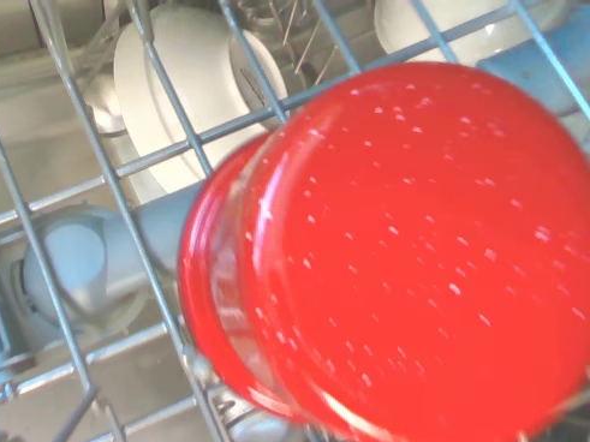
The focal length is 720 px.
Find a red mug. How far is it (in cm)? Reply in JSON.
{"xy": [386, 288], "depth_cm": 14.0}
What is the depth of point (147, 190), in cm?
55.6
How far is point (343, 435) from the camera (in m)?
0.143
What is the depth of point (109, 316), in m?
0.250
